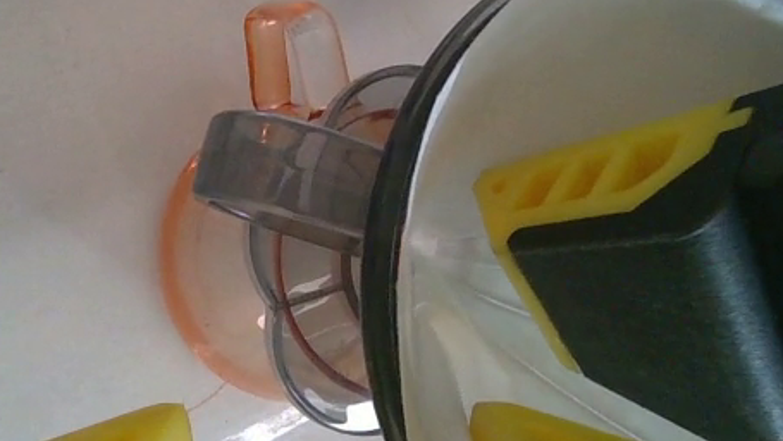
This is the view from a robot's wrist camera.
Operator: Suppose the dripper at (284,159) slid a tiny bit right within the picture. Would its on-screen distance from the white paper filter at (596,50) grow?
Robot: no
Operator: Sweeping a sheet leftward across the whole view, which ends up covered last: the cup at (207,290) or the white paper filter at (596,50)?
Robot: the cup
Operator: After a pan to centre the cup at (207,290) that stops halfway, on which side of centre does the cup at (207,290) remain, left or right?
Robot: left
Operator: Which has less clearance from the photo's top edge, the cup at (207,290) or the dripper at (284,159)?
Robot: the dripper
